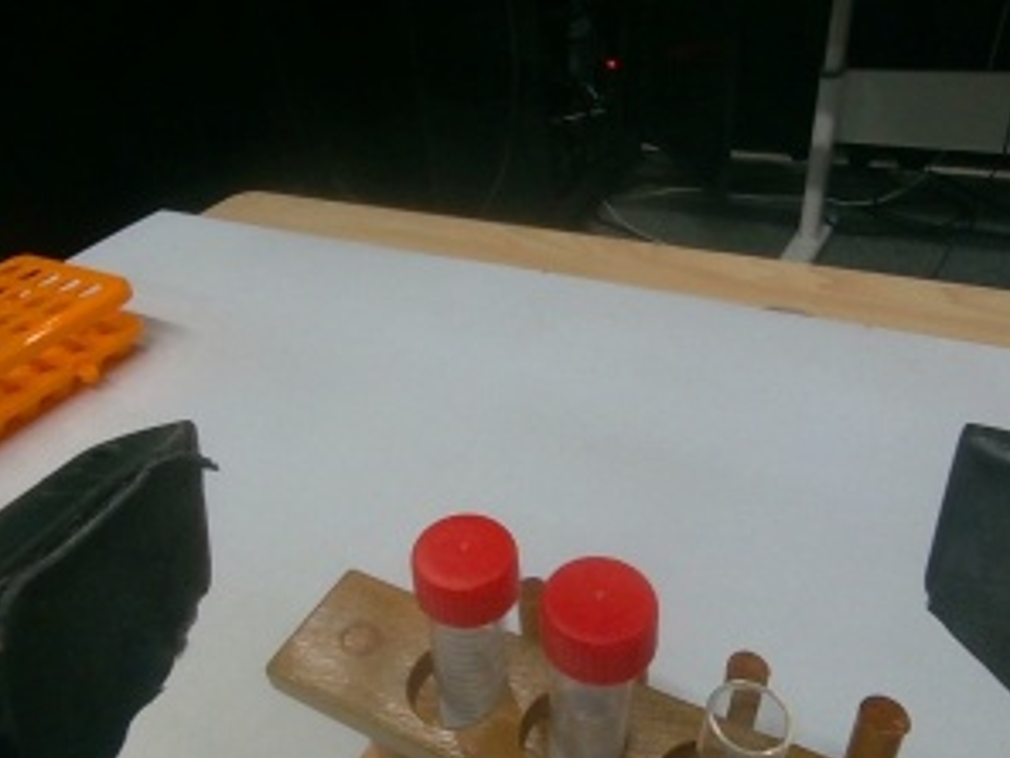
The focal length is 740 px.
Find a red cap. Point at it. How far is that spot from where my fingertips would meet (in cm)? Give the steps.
Where the fingertips would meet: pixel (548, 452), depth ≈ 11.2 cm
Red cap: pixel (598, 599), depth ≈ 12.9 cm
Forward = object depth - fingertip depth = 12.9 - 11.2 = 1.7 cm
Right of the fingertips ≈ 1.0 cm
Down from the fingertips ≈ 2.6 cm
Distance = √(forward² + right² + down²) = √(1.7² + 1.0² + 2.6²) = 3.3 cm
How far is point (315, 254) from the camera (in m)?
0.565
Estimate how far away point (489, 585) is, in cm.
13.7
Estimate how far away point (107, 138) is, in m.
1.279
